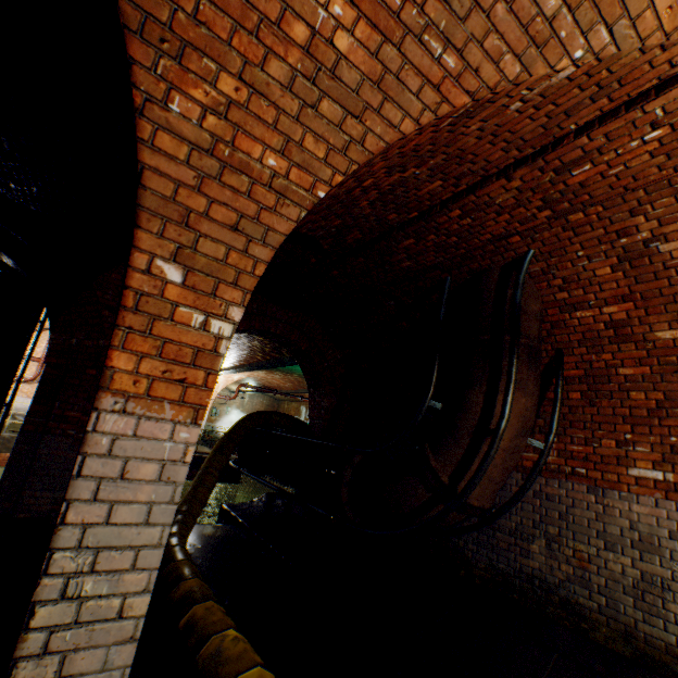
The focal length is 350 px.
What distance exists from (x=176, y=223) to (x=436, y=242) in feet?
10.5

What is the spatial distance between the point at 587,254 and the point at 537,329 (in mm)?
982

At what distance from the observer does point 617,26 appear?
191 centimetres

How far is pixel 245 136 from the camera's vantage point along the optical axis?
177 cm

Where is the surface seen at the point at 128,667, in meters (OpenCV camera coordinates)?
(-0.90, 1.40, 1.48)

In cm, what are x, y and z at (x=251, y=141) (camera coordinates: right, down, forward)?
(-45, -101, 179)

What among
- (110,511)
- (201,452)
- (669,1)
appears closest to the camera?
(110,511)

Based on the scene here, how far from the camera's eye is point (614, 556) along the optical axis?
374cm

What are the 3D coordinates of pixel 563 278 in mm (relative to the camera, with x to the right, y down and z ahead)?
(2609, -701, 4033)

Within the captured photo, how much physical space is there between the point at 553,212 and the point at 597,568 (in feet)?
12.8

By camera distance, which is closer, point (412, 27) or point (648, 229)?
point (412, 27)

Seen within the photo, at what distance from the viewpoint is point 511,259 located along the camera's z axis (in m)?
4.21

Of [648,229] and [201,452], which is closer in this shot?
[648,229]

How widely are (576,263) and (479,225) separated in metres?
1.19

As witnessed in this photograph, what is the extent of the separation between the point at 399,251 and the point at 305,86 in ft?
9.41

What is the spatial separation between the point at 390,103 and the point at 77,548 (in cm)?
262

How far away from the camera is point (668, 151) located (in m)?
2.56

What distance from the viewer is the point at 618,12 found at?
1856mm

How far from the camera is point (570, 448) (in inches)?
171

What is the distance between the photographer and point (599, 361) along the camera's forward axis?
4.13 m

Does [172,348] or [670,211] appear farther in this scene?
[670,211]

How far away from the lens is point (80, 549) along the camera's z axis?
1.43 metres

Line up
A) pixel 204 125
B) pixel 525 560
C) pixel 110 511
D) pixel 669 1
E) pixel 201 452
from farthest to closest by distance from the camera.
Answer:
1. pixel 201 452
2. pixel 525 560
3. pixel 669 1
4. pixel 204 125
5. pixel 110 511
